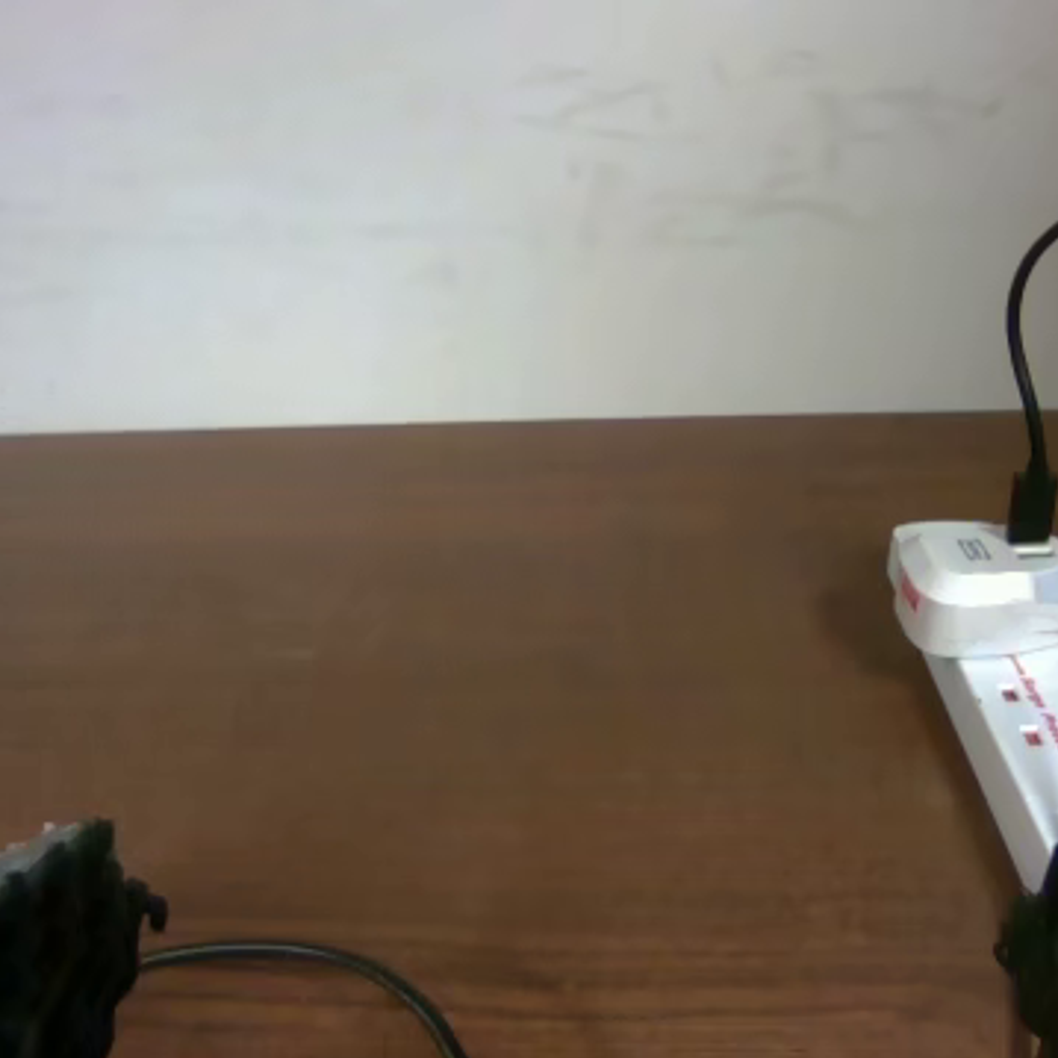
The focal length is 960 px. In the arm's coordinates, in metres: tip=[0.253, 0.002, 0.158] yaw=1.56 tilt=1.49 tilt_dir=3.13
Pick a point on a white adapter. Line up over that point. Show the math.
White adapter: at (985, 579)
Where the gripper would land: below the picture
Gap right in the picture ≈ 0.141 m
Gap up in the picture ≈ 0.231 m
Picture right, in the arm's axes = (cos(yaw), sin(yaw)) = (cos(1.56), sin(1.56)) = (0.011, 1.000)
Picture up, in the arm's axes = (-sin(yaw), cos(yaw)) = (-1.000, 0.011)
Move = gap right × picture right + gap up × picture up = 0.141 × (0.011, 1.000) + 0.231 × (-1.000, 0.011) = (-0.229, 0.144) m
Target = tip + move = (0.253, 0.002) + (-0.229, 0.144) = (0.024, 0.146) m
Length of the move = √((-0.229)² + 0.144²) = 0.271 m
Lined up before the move (within 0.02 m)? 0.271 ≥ 0.02, so no
